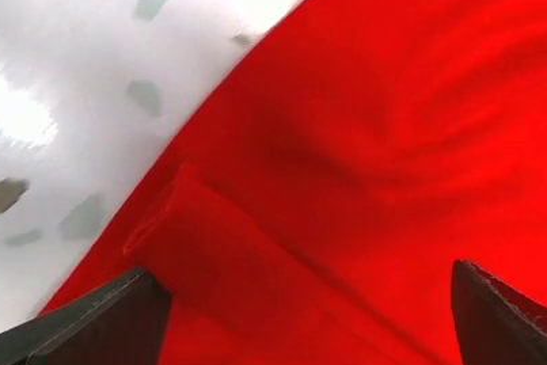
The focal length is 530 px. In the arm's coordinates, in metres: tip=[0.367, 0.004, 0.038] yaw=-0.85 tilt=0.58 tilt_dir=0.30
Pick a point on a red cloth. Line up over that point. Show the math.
Red cloth: at (521, 90)
Spot straight below the gripper: (291, 233)
Gap right in the image ≈ 0.080 m
Gap up in the image ≈ 0.044 m
Image right, in the arm's axes = (cos(yaw), sin(yaw)) = (cos(-0.85), sin(-0.85)) = (0.660, -0.751)
Image up, in the arm's axes = (-sin(yaw), cos(yaw)) = (0.751, 0.660)
Move = gap right * image right + gap up * image up = 0.080 * (0.660, -0.751) + 0.044 * (0.751, 0.660) = (0.086, -0.031) m
Target = tip + move = (0.367, 0.004) + (0.086, -0.031) = (0.453, -0.027) m
Distance to move = sqrt(0.086^2 + (-0.031)^2) = 0.091 m
Lined up already (within 0.02 m)? 0.091 >= 0.02, so no
